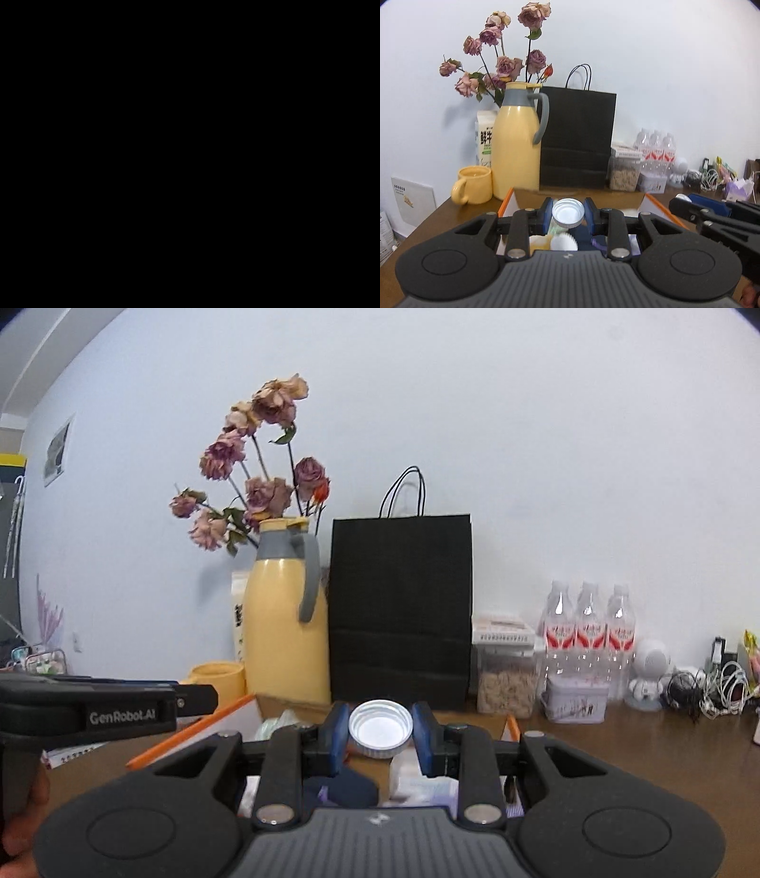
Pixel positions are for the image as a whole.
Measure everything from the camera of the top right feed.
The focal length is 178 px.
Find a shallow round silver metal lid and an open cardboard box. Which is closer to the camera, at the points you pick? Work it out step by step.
Shallow round silver metal lid: pixel (568, 212), depth ≈ 13.0 cm
Open cardboard box: pixel (648, 203), depth ≈ 39.1 cm
Comparison: 13.0 < 39.1
Closer to the camera: shallow round silver metal lid
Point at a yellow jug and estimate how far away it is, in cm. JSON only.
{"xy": [516, 152], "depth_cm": 42.6}
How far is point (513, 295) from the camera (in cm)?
3.7
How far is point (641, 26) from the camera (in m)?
0.565
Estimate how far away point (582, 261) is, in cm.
5.5
